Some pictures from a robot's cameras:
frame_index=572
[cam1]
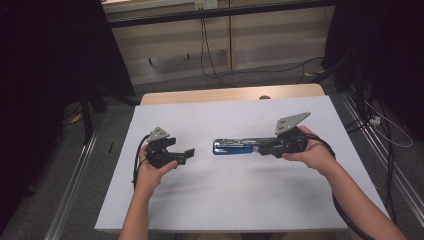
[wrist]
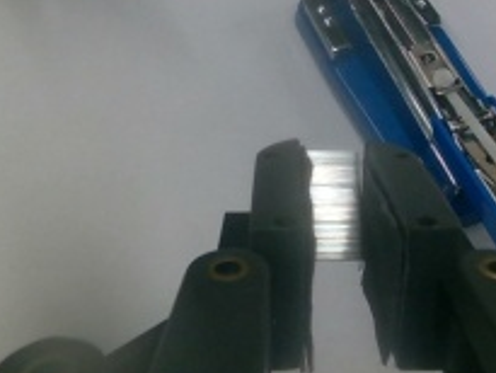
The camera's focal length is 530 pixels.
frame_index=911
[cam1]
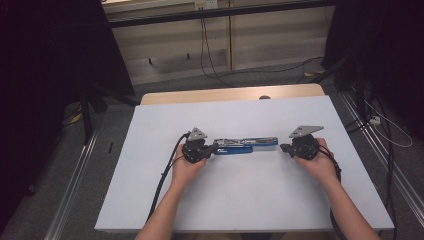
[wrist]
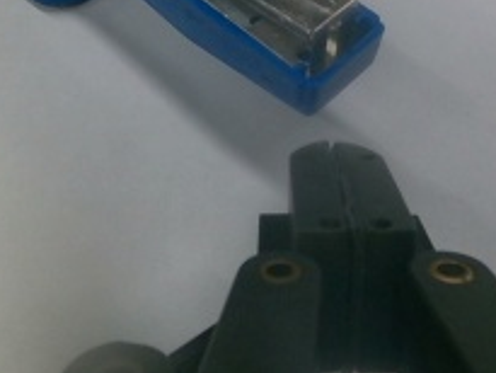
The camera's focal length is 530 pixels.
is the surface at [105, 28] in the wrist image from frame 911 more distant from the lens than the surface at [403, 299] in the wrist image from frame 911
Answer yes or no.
Yes
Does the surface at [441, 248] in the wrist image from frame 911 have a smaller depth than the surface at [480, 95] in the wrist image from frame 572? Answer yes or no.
Yes
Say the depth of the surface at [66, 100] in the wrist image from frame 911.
About 138 millimetres
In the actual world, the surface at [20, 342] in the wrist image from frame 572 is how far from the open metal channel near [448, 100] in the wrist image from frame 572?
About 171 millimetres
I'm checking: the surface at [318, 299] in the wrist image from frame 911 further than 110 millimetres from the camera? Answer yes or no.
No
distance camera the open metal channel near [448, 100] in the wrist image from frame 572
About 181 millimetres
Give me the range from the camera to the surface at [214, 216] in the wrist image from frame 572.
About 204 millimetres
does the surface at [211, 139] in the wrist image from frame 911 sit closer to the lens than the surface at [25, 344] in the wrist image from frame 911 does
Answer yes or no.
No
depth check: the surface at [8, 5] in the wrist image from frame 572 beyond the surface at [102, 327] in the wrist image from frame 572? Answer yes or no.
Yes
